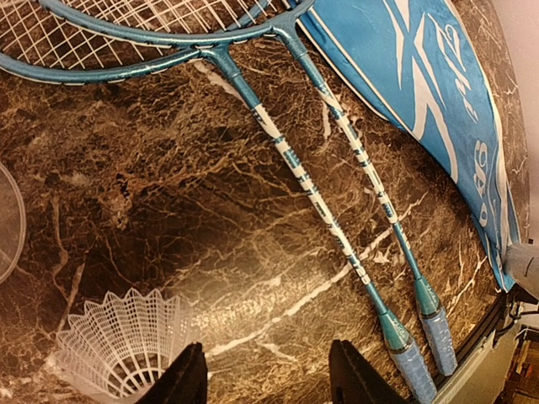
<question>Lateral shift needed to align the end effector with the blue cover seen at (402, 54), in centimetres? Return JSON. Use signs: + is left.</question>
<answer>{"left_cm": -11}</answer>
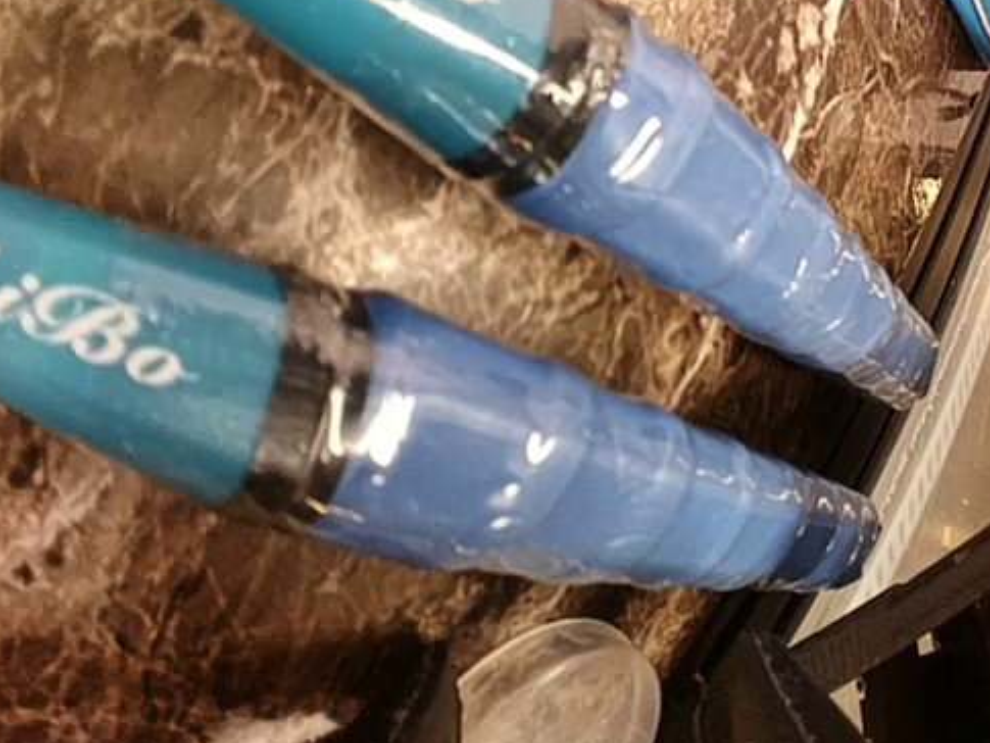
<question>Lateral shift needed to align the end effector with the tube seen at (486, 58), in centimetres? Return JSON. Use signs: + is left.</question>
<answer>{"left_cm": 1}</answer>
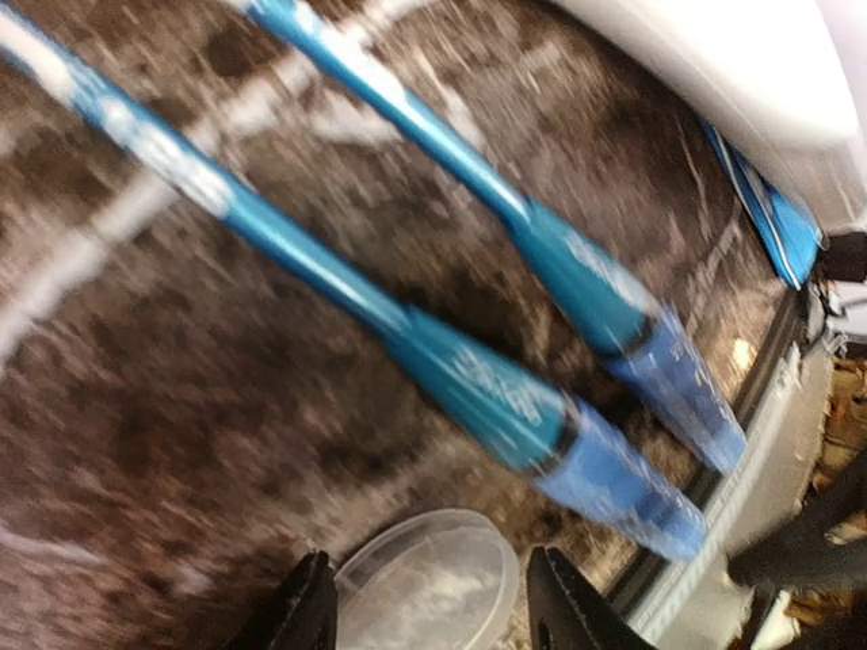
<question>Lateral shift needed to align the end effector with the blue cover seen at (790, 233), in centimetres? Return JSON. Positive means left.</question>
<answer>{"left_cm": -25}</answer>
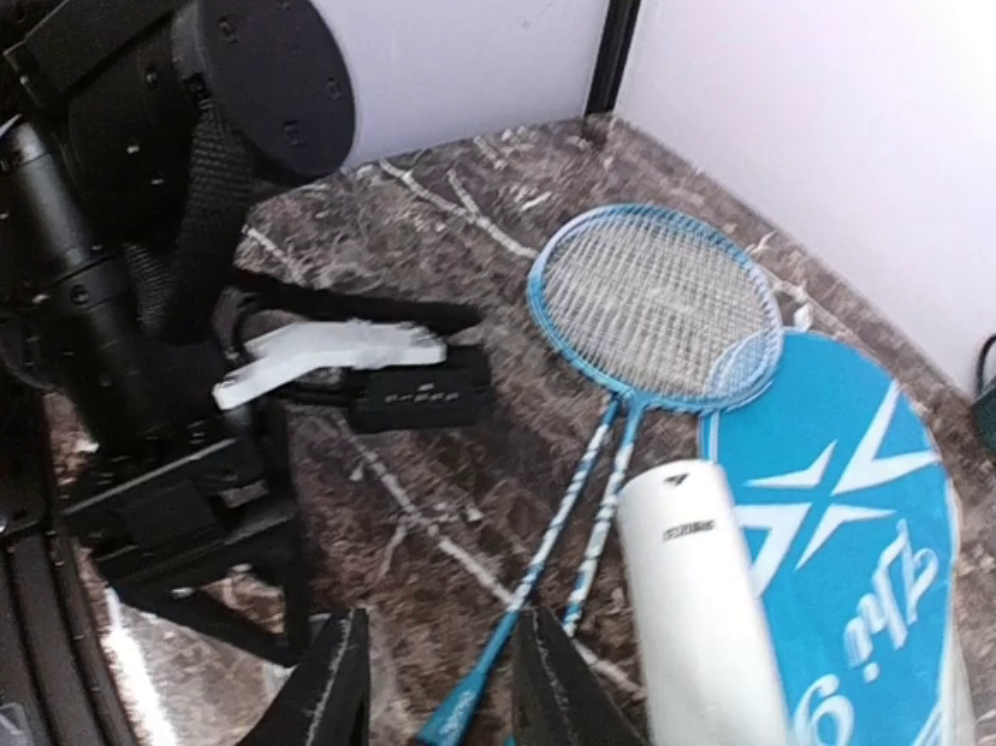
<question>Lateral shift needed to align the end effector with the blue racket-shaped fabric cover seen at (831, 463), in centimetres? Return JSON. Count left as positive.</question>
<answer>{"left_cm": -27}</answer>
